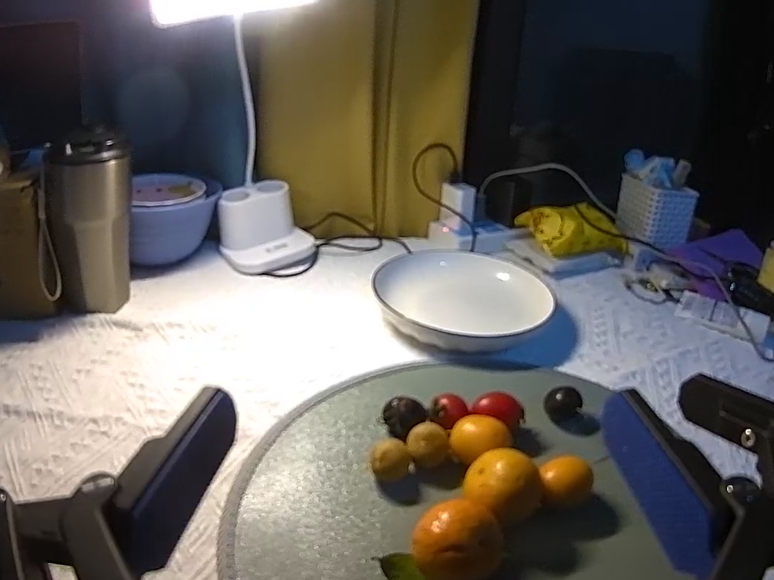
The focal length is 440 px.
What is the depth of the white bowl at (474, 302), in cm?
42.0
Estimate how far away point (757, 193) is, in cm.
90.0
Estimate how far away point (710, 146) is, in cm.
87.9
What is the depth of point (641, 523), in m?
0.21
